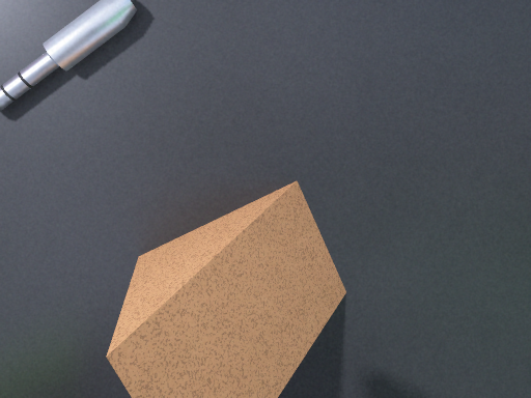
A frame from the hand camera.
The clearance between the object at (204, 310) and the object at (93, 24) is 7.2 cm.
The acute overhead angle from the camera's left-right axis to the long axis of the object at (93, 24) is 36 degrees.
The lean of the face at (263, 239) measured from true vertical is 43 degrees.
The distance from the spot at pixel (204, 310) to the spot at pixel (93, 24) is 10.3 cm.
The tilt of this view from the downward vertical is 15 degrees.
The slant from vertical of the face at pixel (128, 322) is 0 degrees.
